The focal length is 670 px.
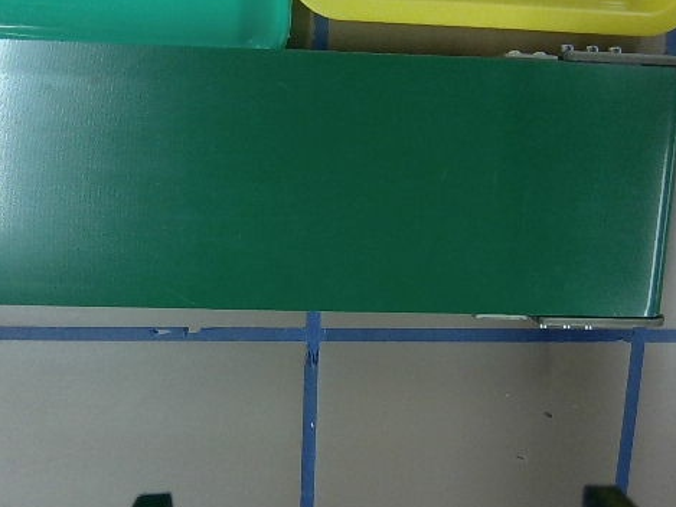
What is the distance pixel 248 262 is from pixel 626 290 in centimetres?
22.9

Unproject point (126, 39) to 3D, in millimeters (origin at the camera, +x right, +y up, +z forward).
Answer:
(-135, 137, 427)

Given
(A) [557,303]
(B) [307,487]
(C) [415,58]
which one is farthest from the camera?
(B) [307,487]

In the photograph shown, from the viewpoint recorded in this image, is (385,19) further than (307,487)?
No

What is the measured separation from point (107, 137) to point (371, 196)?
0.500 ft

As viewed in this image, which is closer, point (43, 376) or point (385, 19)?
point (385, 19)

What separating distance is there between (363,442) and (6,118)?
1.039ft

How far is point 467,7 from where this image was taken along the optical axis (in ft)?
1.367

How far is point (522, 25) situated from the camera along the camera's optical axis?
0.421 m

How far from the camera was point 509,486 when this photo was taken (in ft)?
1.646

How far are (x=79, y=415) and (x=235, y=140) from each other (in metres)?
0.236

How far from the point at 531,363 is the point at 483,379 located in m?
0.036

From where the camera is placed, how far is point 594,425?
0.498 m

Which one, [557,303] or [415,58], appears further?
[557,303]

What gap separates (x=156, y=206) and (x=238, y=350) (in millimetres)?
134

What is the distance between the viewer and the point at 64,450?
47.2 centimetres

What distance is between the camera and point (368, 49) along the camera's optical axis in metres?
0.443

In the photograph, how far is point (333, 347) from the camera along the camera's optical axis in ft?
1.553

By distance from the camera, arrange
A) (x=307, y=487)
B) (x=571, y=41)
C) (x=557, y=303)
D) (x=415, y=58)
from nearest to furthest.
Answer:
(x=415, y=58), (x=557, y=303), (x=571, y=41), (x=307, y=487)

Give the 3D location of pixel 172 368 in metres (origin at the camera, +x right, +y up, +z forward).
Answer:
(-0.116, -0.080, 0.467)

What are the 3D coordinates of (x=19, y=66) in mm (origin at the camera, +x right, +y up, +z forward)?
(-174, 102, 364)

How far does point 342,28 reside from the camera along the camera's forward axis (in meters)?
0.439

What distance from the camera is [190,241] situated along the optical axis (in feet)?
1.265
